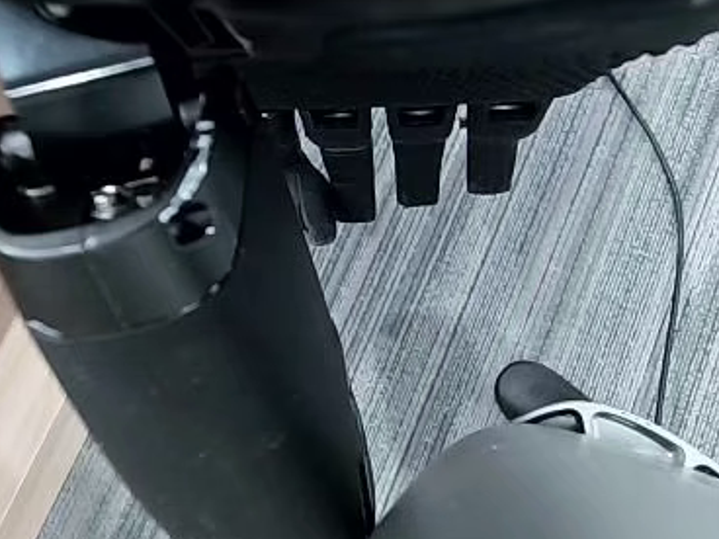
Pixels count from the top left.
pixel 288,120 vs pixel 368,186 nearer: pixel 288,120
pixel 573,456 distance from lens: 0.11 metres
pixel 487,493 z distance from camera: 0.10 metres
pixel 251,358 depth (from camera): 0.07 metres
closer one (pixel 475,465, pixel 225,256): pixel 225,256
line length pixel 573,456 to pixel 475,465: 0.02 metres
